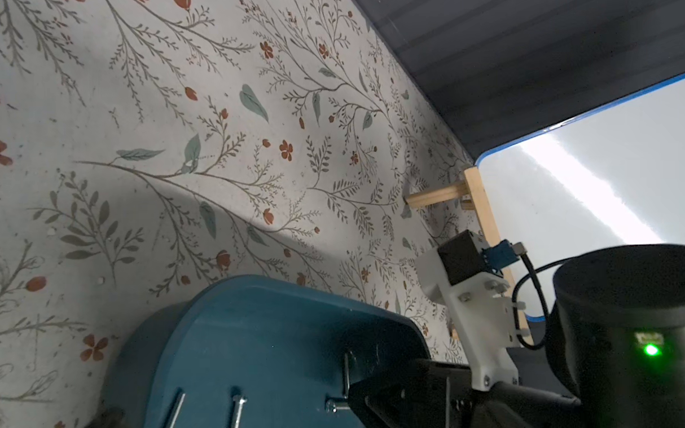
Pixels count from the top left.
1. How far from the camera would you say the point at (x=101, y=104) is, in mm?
Roughly 185 mm.
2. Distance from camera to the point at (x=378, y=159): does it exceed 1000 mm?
No.
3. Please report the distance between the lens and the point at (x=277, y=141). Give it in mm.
297 mm.
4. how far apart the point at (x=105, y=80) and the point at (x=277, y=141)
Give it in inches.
About 5.2 in apart.
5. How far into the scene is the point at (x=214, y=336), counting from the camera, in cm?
It's 21.5 cm away.
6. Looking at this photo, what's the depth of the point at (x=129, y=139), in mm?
It's 195 mm away.
